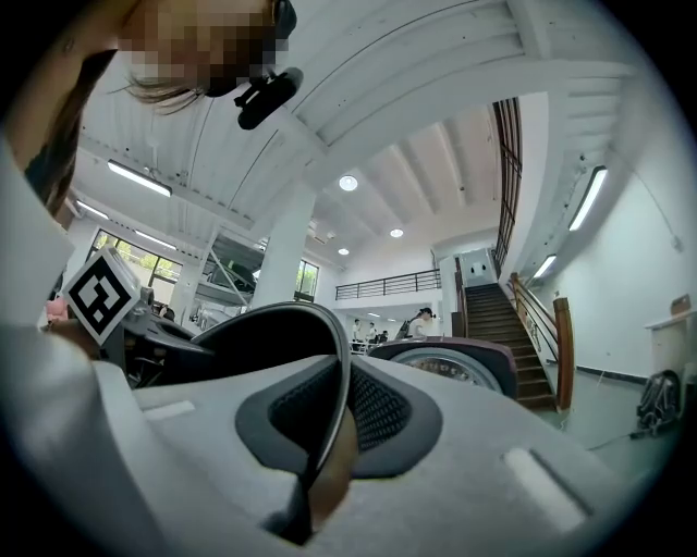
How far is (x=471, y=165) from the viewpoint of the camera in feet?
11.735

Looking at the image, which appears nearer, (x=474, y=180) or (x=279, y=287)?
(x=279, y=287)

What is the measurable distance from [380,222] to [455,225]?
2.849m

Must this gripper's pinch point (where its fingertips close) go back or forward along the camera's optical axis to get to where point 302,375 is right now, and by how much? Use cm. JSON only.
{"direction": "back", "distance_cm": 3.0}

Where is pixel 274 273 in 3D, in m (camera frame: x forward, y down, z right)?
(1.207, 0.003, -0.540)

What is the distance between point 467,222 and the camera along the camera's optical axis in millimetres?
4901

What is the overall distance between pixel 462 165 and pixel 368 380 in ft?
19.304

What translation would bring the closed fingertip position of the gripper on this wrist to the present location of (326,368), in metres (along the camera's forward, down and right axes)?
(-0.015, 0.005, -0.005)

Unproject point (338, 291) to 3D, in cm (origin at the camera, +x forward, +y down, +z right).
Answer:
(774.6, 84.4, -34.1)

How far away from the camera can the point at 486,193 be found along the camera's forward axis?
420.6 centimetres

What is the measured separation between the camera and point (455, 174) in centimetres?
402.2

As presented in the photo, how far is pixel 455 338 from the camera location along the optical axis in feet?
0.765

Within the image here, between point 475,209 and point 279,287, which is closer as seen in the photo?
point 279,287

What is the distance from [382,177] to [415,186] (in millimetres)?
1151

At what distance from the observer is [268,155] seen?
58.89 inches

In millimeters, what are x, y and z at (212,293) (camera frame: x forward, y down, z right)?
(1251, 182, -1200)

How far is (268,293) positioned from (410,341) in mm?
1112

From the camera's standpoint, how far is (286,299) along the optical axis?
1.206 metres

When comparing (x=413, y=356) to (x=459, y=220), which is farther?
(x=459, y=220)

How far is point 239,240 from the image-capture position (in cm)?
123.6

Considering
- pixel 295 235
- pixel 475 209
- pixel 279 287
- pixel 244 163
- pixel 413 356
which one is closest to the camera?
pixel 413 356

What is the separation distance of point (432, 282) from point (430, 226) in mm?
2173

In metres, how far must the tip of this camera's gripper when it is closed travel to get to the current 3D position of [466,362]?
0.231

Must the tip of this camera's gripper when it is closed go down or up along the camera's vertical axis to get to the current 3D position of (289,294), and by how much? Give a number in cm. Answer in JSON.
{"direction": "down", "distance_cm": 11.0}

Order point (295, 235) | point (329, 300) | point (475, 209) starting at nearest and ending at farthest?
point (295, 235)
point (475, 209)
point (329, 300)

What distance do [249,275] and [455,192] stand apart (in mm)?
6241

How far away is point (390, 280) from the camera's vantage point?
6395 millimetres
